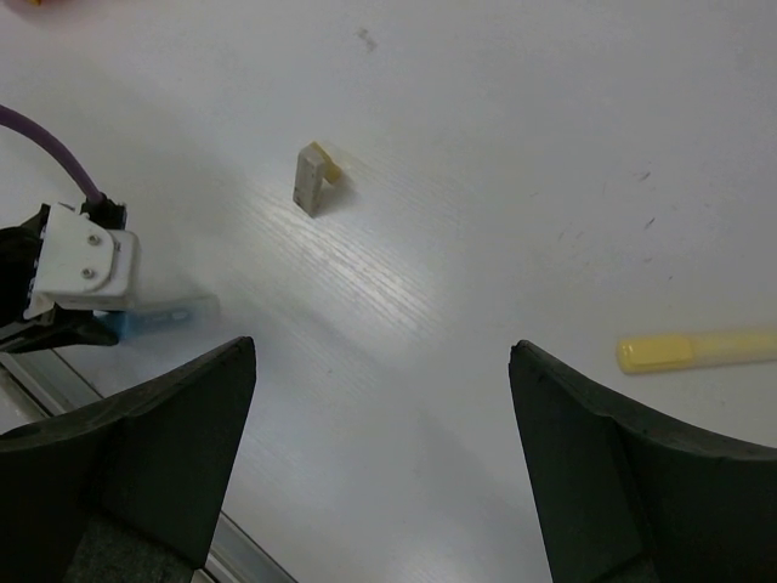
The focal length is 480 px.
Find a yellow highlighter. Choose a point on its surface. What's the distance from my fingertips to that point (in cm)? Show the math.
Where the fingertips would meet: pixel (380, 349), depth ≈ 14.9 cm
Yellow highlighter: pixel (659, 352), depth ≈ 32.6 cm
Ahead = object depth - fingertip depth = 32.6 - 14.9 = 17.7 cm
Right of the fingertips ≈ 18.6 cm
Down from the fingertips ≈ 2.6 cm
Total distance = √(ahead² + right² + down²) = √(17.7² + 18.6² + 2.6²) = 25.8 cm
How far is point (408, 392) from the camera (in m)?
0.360
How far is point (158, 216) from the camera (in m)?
0.422
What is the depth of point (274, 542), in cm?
35.6
